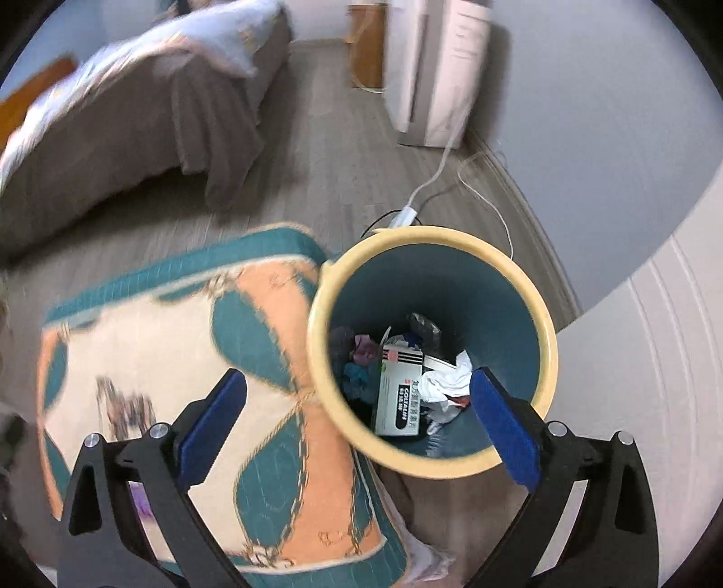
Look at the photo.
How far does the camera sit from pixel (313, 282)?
31.3 cm
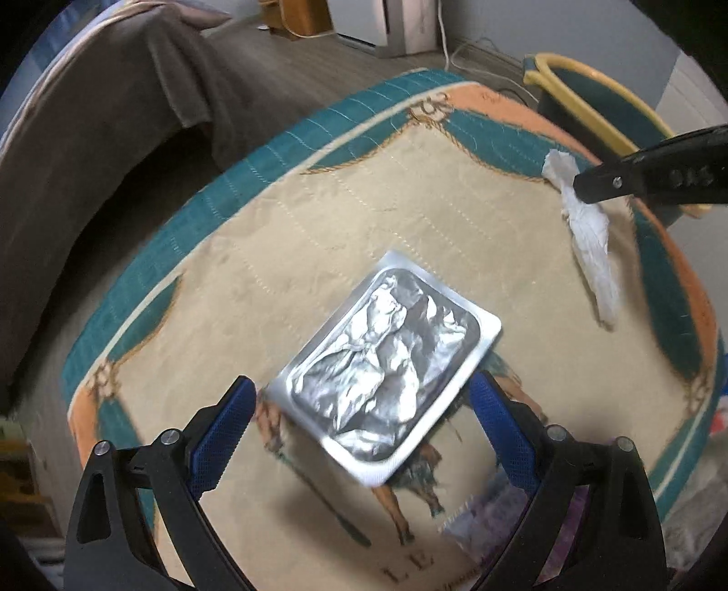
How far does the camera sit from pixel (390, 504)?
10.5 cm
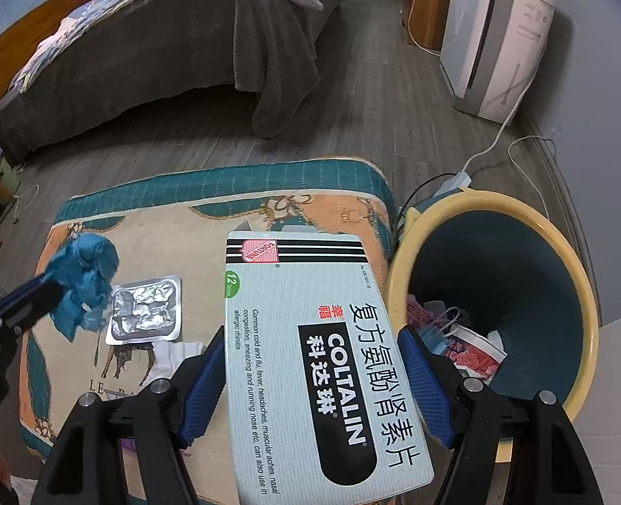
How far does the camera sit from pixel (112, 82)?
58.8 cm
